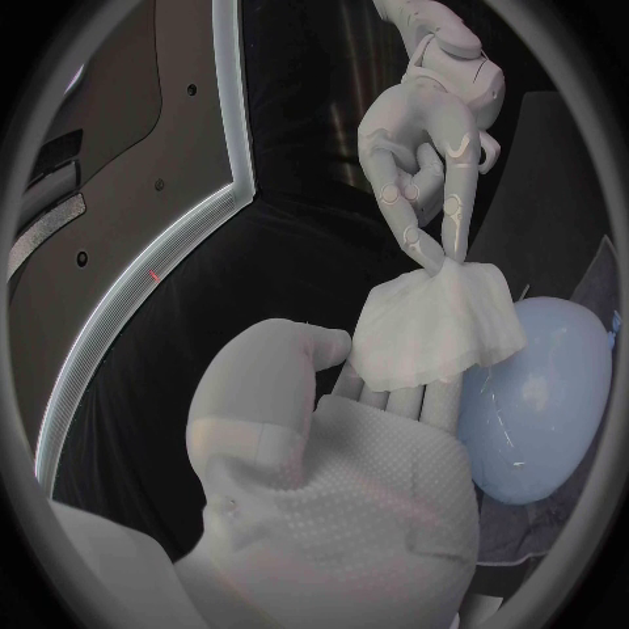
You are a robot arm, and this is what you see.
> Does the spot at pixel 292,193 or the spot at pixel 371,264 sit farther from the camera?
The spot at pixel 292,193
> Distance of the spot at pixel 215,165 from the lens?
99.2 cm
> For this image, determine the depth of the spot at pixel 163,414.
58.2 cm
